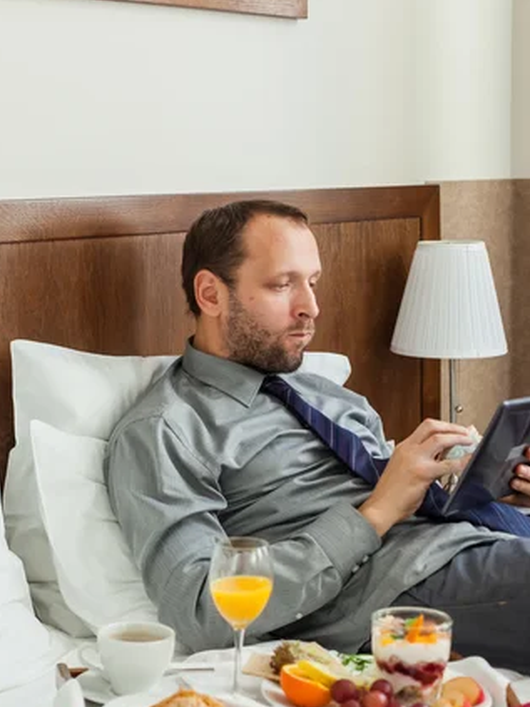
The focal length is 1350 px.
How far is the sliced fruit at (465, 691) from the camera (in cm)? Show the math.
Endpoints: (440, 692), (484, 692)
Actual size ≈ 5.2 cm
Apparent size = 484 − 440 = 44 px
Depth = focal length × actual size ÷ apparent size = 1350 × 5.2 ÷ 44 = 159.5 cm
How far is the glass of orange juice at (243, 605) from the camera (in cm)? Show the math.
Endpoints: (236, 538), (236, 692)
Actual size ≈ 18.6 cm
Apparent size = 692 − 538 = 154 px
Depth = focal length × actual size ÷ apparent size = 1350 × 18.6 ÷ 154 = 163.1 cm
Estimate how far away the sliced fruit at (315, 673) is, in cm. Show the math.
Endpoints: (294, 664), (336, 681)
Actual size ≈ 5.4 cm
Apparent size = √((336 − 294)² + (681 − 664)²) = 45 px
Depth = focal length × actual size ÷ apparent size = 1350 × 5.4 ÷ 45 = 162.0 cm
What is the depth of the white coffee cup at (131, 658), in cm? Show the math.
Endpoints: (97, 648), (174, 648)
Actual size ≈ 9.3 cm
Apparent size = 174 − 97 = 77 px
Depth = focal length × actual size ÷ apparent size = 1350 × 9.3 ÷ 77 = 163.1 cm
